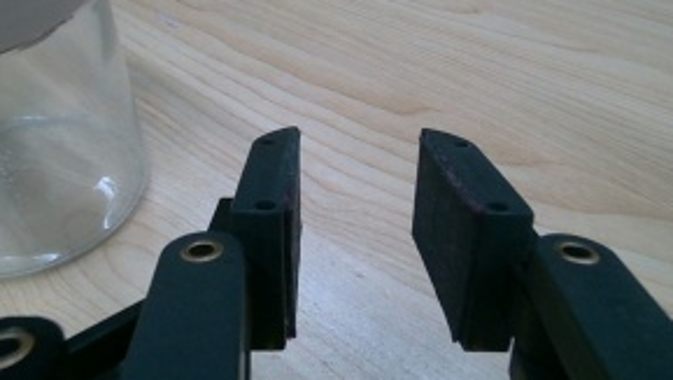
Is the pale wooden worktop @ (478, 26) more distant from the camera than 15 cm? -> yes
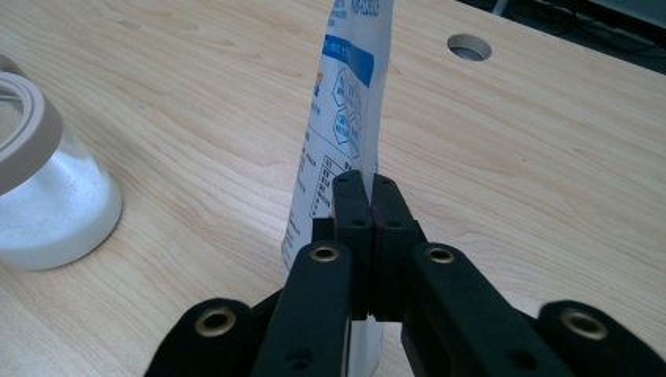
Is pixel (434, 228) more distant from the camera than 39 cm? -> no
